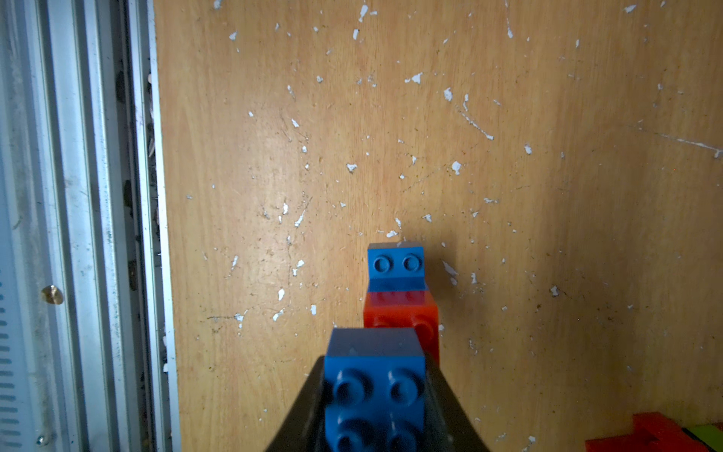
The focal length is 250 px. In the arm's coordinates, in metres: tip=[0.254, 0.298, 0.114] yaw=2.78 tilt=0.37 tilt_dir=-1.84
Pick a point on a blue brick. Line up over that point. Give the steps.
Blue brick: at (375, 358)
Going straight down, the gripper lands at: (367, 368)
Offset right in the picture ≈ 0.003 m
Offset up in the picture ≈ 0.015 m
Picture right, in the arm's axes = (cos(yaw), sin(yaw)) = (cos(2.78), sin(2.78)) = (-0.935, 0.354)
Picture up, in the arm's axes = (-sin(yaw), cos(yaw)) = (-0.354, -0.935)
Move = offset right * picture right + offset up * picture up = 0.003 * (-0.935, 0.354) + 0.015 * (-0.354, -0.935) = (-0.008, -0.013) m
Goal = tip + move = (0.254, 0.298) + (-0.008, -0.013) = (0.246, 0.285) m
Distance to move = sqrt((-0.008)^2 + (-0.013)^2) = 0.015 m
Lined up before the move (within 0.02 m)? 0.015 < 0.02, so yes
